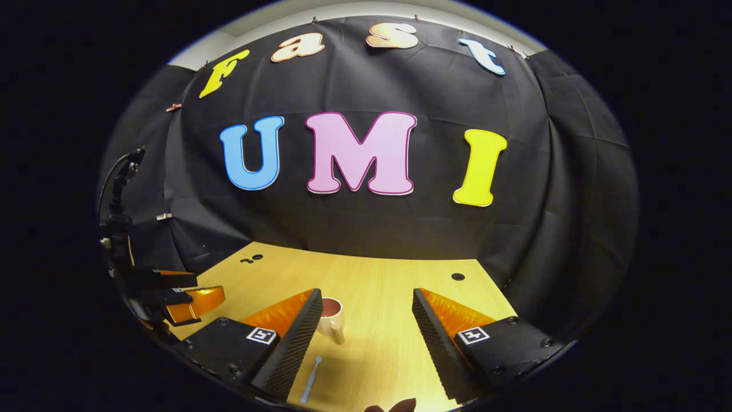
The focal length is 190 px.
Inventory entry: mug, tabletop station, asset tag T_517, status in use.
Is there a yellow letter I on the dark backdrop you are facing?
Yes, a yellow letter I is on the dark backdrop.
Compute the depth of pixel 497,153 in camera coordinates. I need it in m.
Roughly 0.473 m
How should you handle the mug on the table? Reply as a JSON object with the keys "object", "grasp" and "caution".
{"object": "mug", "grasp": "close the jaws gently around the handle or the sides", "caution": "keep it upright and avoid squeezing hard or knocking it over"}
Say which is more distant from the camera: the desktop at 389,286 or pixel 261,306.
The desktop at 389,286
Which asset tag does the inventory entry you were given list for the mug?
T_517
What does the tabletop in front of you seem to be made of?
Light-coloured wood or wood laminate
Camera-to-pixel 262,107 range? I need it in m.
Roughly 0.487 m
